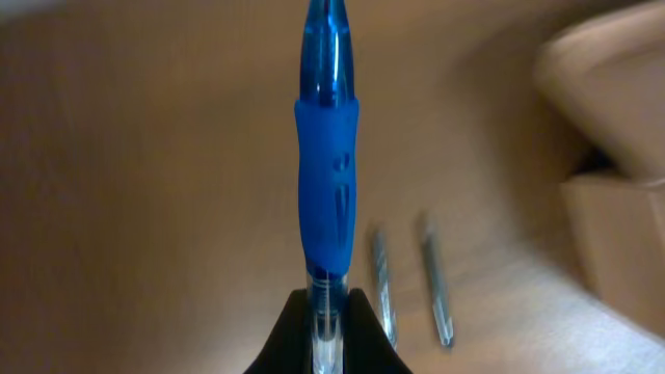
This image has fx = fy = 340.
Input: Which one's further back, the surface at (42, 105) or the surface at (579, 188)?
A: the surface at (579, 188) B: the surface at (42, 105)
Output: B
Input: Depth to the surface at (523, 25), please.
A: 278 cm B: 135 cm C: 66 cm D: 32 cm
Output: D
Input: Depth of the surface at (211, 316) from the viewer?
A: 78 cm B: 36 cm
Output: B
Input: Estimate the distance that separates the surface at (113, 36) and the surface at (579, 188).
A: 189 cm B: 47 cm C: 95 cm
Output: B
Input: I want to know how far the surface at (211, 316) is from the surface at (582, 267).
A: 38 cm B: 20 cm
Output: A
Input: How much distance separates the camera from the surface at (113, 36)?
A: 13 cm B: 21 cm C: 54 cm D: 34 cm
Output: D
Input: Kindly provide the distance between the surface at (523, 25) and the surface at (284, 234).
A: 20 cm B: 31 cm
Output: B
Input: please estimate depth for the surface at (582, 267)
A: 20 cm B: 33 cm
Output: B
